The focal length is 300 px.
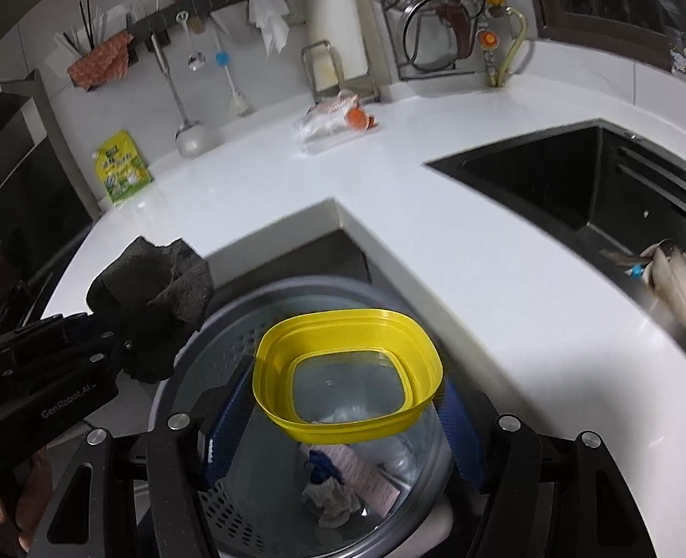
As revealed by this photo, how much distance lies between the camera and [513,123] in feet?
1.130

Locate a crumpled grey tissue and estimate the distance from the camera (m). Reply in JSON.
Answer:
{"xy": [333, 499], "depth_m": 0.317}

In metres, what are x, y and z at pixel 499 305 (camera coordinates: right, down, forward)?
(0.081, 0.013, 0.141)

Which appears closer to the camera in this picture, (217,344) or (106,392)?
(106,392)

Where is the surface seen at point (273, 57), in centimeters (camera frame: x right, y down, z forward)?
(-18.0, -57.8, 62.0)

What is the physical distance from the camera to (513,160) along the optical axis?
29.1cm

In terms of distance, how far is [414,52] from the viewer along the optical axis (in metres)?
0.448

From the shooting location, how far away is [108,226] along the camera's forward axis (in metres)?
0.503

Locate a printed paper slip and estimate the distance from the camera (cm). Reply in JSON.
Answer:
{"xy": [366, 478], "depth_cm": 34.1}

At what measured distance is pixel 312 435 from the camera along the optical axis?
0.090 m

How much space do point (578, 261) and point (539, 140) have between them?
0.240 m

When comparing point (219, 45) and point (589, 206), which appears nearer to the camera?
point (589, 206)

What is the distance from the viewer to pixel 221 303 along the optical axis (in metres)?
0.301

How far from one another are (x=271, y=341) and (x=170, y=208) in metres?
0.384

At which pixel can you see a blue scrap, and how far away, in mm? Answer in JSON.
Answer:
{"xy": [320, 463], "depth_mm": 377}

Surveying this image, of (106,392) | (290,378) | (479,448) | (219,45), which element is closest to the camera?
(479,448)

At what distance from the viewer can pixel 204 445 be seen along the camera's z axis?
0.067 meters

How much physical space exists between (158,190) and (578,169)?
78.3 centimetres

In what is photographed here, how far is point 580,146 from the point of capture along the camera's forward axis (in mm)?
325

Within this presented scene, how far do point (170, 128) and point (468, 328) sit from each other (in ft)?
2.673
